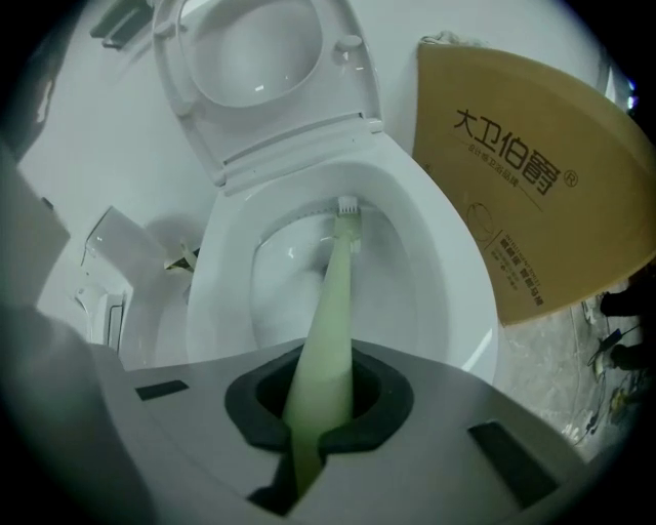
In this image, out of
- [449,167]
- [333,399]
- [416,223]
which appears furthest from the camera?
[449,167]

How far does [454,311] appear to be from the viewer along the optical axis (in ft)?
0.322

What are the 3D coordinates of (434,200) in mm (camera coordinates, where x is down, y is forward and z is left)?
(-66, 147, -121)

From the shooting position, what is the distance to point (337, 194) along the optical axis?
0.912ft

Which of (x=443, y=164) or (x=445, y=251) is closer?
(x=445, y=251)

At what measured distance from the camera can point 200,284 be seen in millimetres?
172

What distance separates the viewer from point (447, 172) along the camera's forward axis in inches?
17.63

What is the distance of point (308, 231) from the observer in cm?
35.0

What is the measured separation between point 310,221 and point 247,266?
0.168 m

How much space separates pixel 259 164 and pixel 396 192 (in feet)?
0.801

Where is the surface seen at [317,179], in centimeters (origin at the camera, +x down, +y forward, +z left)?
(-14.1, 25.6, 1.6)

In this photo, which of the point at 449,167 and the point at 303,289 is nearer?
the point at 303,289

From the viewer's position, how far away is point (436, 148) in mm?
439

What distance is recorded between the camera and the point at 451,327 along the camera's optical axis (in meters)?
0.095

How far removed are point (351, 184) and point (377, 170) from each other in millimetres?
61

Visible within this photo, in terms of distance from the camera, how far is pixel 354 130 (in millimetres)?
228

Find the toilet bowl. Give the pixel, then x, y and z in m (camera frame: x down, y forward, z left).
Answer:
[452, 261], at (0.002, 0.114, -0.111)

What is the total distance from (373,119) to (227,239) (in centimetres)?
33.9
